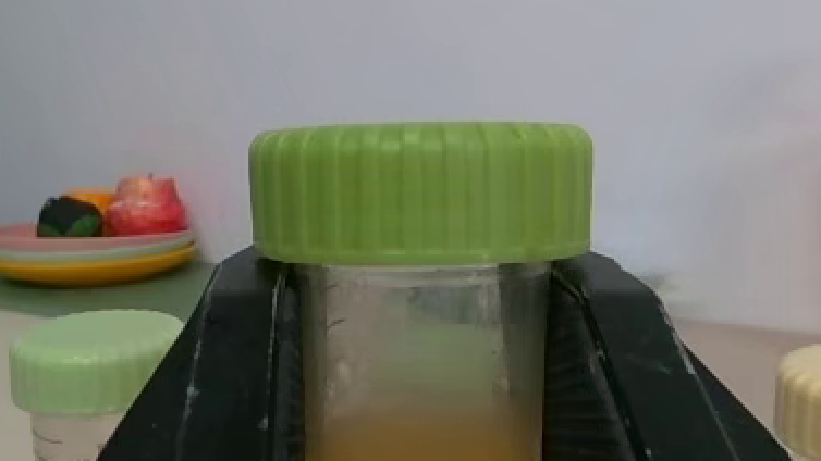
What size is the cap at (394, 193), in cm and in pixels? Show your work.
Physical size ≈ 3.2 cm
Endpoints: (251, 193), (589, 193)
Size in the image = 589 - 251 = 338 px
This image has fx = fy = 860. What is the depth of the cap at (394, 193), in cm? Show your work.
Distance = focal length × physical size / size in the image = 860 × 3.2 / 338 = 8.1 cm
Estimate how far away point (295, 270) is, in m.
0.08
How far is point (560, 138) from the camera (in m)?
0.08
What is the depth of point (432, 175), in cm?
7.4
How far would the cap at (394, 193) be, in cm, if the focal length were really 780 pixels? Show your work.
Distance = focal length × physical size / size in the image = 780 × 3.2 / 338 = 7.4 cm
